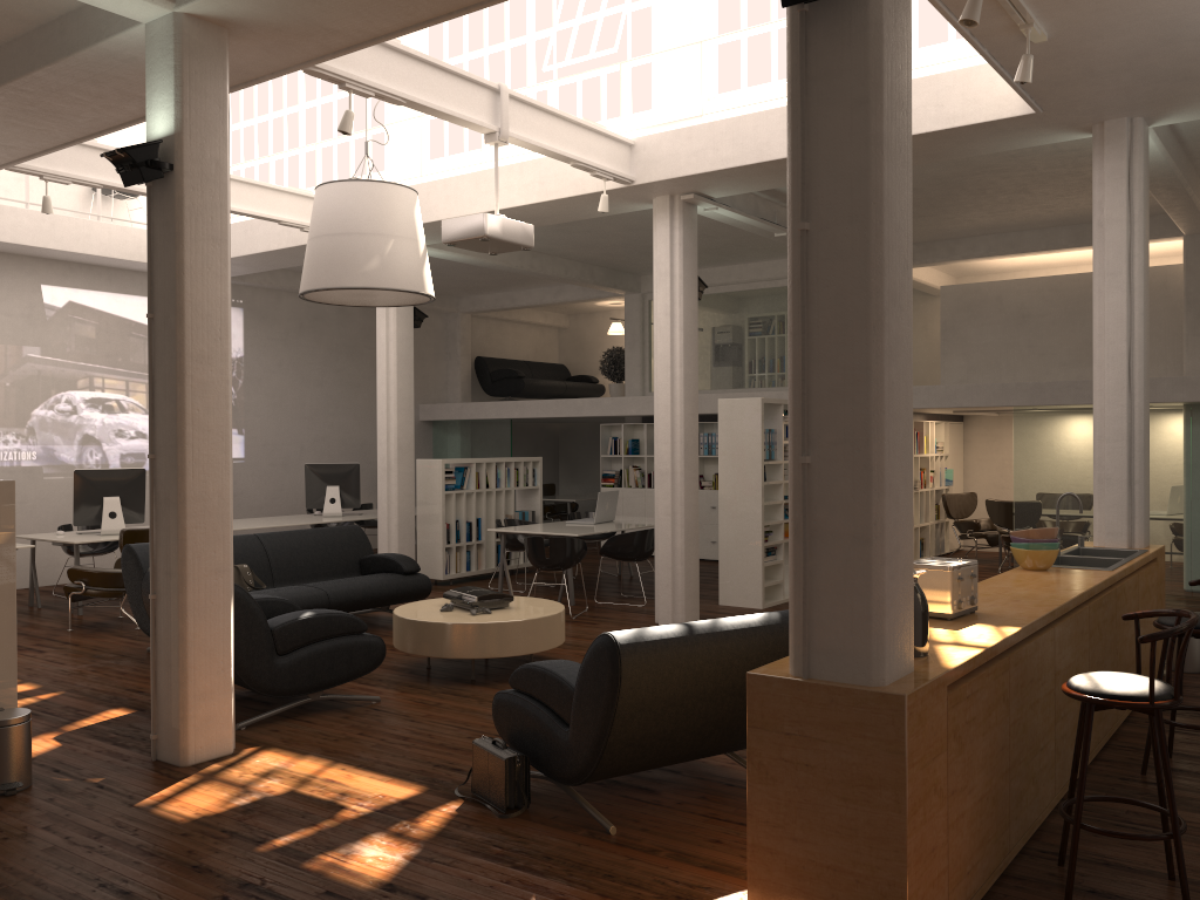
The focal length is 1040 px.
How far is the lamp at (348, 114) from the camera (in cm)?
829.3
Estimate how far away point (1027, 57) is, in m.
7.094
